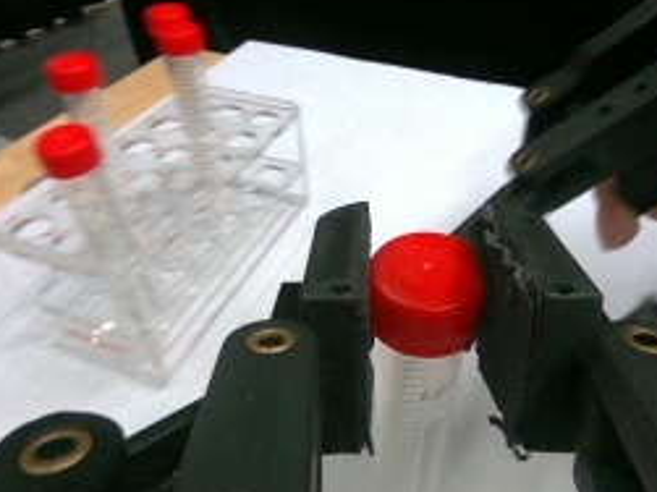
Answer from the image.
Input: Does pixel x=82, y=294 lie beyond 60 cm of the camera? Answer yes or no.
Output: No.
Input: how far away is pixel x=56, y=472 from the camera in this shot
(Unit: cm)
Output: 5.5 cm.
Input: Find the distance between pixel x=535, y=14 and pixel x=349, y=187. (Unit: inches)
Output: 26.4 in.
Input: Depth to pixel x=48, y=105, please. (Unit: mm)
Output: 1832 mm.
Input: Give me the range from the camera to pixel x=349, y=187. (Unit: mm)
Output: 389 mm.
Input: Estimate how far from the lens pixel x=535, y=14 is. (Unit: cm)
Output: 87.9 cm.
